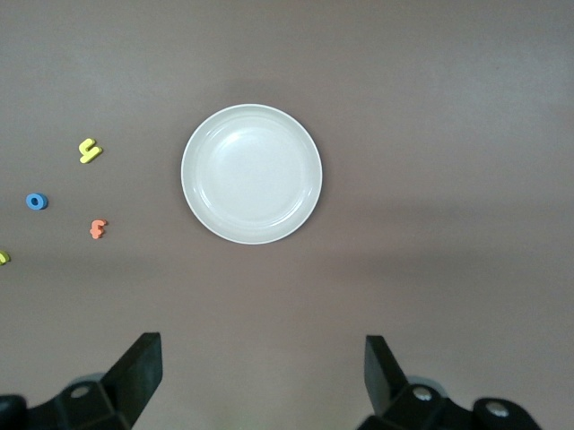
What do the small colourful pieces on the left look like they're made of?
Plastic or foam

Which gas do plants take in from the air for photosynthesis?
Carbon dioxide

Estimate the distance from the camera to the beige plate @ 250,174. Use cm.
about 51 cm

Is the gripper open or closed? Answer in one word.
Open

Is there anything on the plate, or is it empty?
The plate is empty.

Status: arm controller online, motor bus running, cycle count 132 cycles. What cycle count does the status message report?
132 cycles

